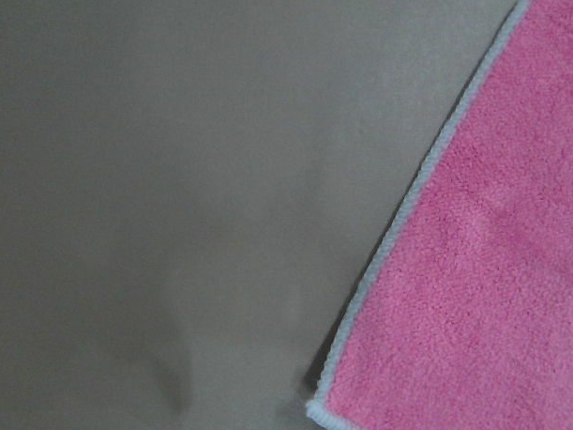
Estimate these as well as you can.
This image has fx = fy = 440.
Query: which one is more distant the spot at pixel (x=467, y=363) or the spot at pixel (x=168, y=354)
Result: the spot at pixel (x=467, y=363)
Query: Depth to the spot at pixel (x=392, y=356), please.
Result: approx. 7.3 inches
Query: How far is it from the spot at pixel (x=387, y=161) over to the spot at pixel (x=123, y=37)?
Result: approx. 4.6 inches
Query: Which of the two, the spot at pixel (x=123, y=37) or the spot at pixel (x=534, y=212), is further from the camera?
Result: the spot at pixel (x=534, y=212)
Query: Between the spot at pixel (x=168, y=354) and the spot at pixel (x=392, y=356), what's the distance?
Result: approx. 3.7 inches
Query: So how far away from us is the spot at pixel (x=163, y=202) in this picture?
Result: approx. 6.6 inches
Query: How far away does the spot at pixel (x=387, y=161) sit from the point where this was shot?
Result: approx. 7.5 inches
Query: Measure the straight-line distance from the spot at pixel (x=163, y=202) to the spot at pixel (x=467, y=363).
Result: approx. 5.9 inches
